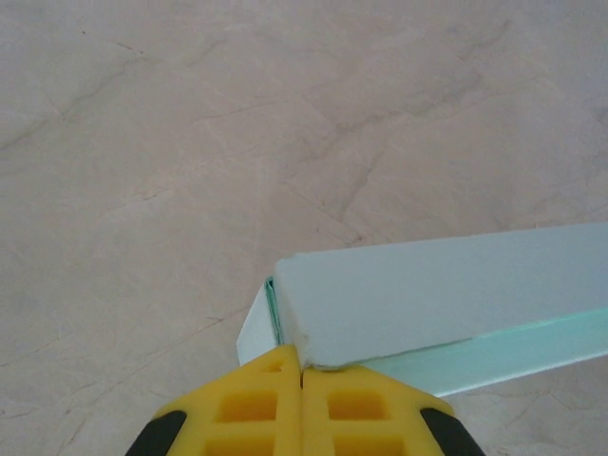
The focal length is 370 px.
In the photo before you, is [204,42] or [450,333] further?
[204,42]

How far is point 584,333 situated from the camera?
0.356ft

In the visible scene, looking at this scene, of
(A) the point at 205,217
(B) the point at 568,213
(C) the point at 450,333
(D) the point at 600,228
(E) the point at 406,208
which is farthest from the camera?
(B) the point at 568,213

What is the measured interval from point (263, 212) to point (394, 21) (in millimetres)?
223

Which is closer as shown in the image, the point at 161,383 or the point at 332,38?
the point at 161,383

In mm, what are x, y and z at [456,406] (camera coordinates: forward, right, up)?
(204, 87, -97)

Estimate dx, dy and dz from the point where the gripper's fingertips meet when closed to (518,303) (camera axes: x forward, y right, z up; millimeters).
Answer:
(3, 56, 16)

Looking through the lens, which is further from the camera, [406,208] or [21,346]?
[406,208]

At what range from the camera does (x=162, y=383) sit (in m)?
0.18

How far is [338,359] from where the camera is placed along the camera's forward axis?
7.9cm

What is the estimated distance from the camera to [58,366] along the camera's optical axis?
0.17m

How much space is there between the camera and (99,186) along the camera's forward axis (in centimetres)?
20.7

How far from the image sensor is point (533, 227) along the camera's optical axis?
26.6cm

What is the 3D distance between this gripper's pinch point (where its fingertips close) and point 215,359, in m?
0.11

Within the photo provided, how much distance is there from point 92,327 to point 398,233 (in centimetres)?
18.0

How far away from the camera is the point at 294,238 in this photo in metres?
0.22

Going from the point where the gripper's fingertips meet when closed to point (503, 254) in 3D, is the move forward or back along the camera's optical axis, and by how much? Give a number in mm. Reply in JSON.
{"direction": "forward", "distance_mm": 18}

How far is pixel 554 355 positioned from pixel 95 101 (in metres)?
0.26

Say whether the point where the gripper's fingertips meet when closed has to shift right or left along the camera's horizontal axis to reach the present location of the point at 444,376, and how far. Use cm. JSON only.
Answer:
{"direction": "right", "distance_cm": 3.8}

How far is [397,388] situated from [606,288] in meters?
0.08

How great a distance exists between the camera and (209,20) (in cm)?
27.4

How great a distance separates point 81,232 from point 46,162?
47mm

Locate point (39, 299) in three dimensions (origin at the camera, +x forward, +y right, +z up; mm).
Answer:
(179, -125, -34)

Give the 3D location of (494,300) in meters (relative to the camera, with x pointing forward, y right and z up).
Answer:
(0.096, 0.051, -0.018)

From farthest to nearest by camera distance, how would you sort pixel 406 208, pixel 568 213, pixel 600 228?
pixel 568 213 → pixel 406 208 → pixel 600 228

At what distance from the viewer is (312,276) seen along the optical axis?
9.6cm

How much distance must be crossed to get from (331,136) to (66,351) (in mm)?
197
